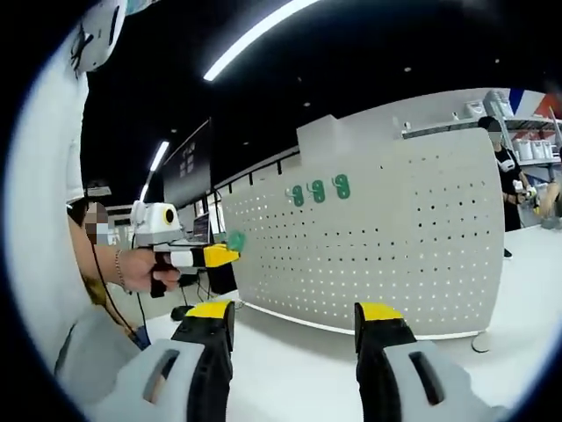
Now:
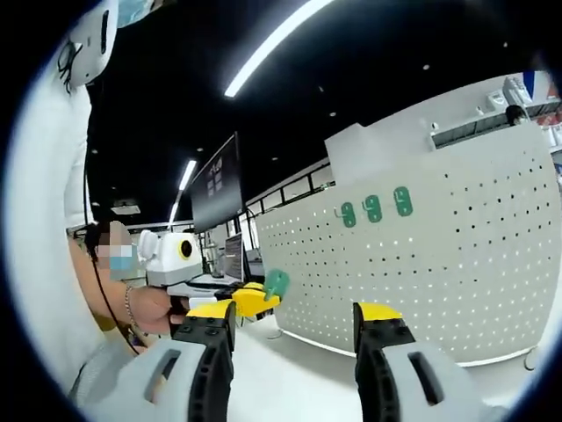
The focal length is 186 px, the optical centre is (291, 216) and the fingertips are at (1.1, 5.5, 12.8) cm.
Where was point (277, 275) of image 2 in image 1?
[237, 235]
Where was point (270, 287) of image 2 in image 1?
[231, 244]
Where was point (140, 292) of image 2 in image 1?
[129, 253]
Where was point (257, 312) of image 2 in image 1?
[221, 264]
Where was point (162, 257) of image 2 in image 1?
[150, 221]
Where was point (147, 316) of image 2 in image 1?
[134, 274]
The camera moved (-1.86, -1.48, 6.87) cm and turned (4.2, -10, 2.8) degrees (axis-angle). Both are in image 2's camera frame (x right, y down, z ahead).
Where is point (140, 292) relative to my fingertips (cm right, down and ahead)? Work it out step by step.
Match in image 1: (129, 253)
Lens distortion: too large to triangulate
Depth by eye: about 17.7 cm
Right of the camera: about -20.7 cm
Down from the camera: about 10.5 cm
Offset = (right, down, depth) - fingertips = (-20.7, 10.5, 17.7) - (1.1, 5.5, 12.8) = (-21.8, 5.0, 4.9) cm
Between the fingers? no
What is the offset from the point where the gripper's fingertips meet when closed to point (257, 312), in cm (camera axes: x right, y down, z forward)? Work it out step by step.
Match in image 1: (221, 264)
Lens distortion: too large to triangulate
Depth by eye: about 17.1 cm
Right of the camera: about -3.5 cm
Down from the camera: about 9.9 cm
Offset = (right, down, depth) - fingertips = (-3.5, 9.9, 17.1) - (1.1, 5.5, 12.8) = (-4.6, 4.4, 4.3) cm
Between the fingers? no
